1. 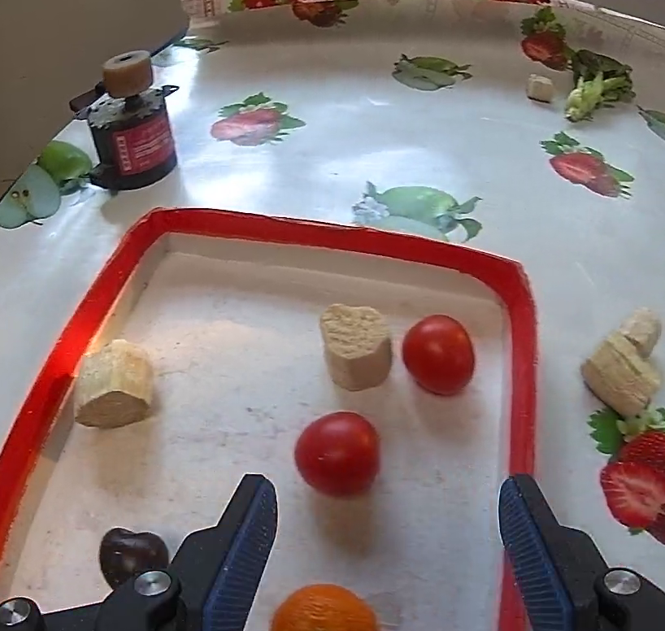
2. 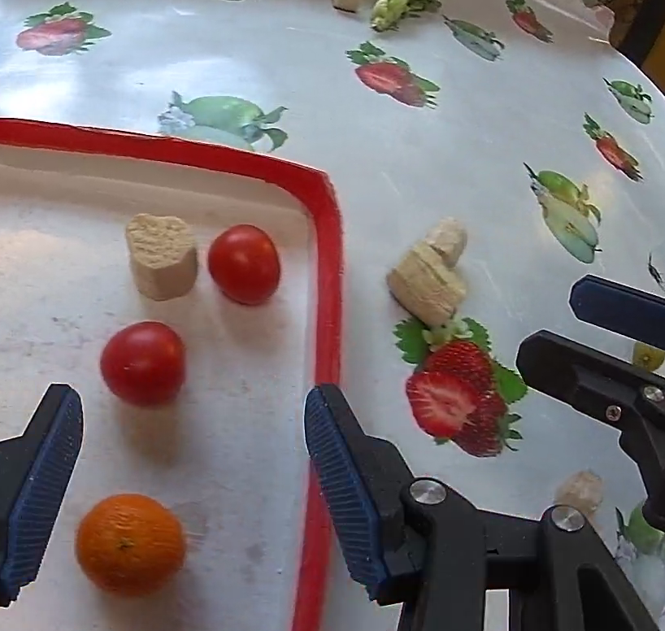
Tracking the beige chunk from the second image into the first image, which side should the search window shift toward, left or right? Right
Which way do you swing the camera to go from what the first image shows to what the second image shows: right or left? Right
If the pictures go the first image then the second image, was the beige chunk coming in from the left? No
